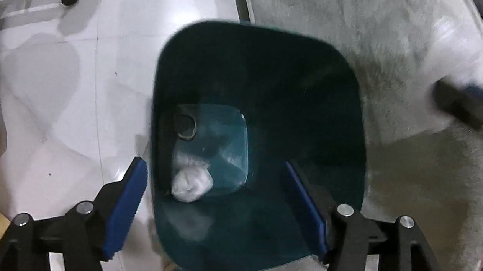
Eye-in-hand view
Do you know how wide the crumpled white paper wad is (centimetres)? 7.9
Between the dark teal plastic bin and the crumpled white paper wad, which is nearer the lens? dark teal plastic bin
